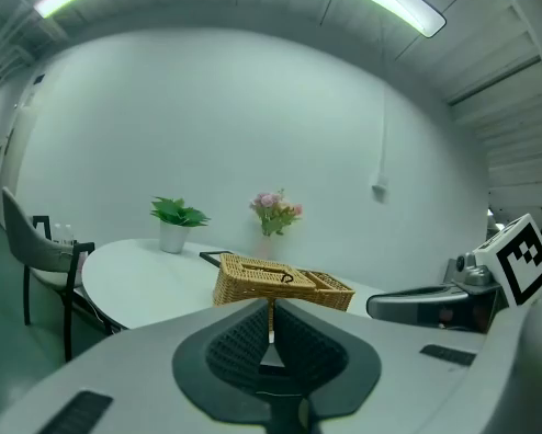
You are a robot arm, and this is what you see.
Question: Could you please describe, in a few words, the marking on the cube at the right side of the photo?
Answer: Black-and-white square marker pattern

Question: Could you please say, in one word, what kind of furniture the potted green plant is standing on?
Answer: Table

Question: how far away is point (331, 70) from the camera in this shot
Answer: The distance from the camera to point (331, 70) is 85.4 cm.

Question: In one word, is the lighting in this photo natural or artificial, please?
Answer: Artificial

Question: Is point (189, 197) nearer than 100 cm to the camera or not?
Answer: yes

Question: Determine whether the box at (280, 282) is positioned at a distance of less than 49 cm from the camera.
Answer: yes

